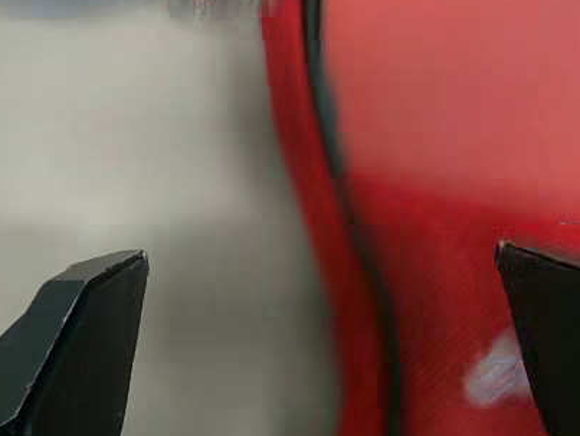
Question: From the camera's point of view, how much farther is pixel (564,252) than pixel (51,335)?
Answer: Seen from the camera, pixel (564,252) lies further off than pixel (51,335) by about 0.024 metres.

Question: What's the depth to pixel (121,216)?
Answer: The range from the camera to pixel (121,216) is 0.137 metres.

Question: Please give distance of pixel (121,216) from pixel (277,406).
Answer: Measured in 3D, the distance from pixel (121,216) to pixel (277,406) is 0.058 metres.

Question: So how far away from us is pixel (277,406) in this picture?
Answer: From the lens, pixel (277,406) is about 0.125 metres away.

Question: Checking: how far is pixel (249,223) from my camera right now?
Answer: The estimated depth of pixel (249,223) from the camera is 0.142 metres.

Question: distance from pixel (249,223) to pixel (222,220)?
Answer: The distance from pixel (249,223) to pixel (222,220) is 0.007 metres.

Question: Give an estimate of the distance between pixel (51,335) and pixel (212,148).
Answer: Going straight from pixel (51,335) to pixel (212,148) covers 0.088 metres.

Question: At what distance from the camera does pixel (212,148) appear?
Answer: The camera is separated from pixel (212,148) by 0.148 metres.

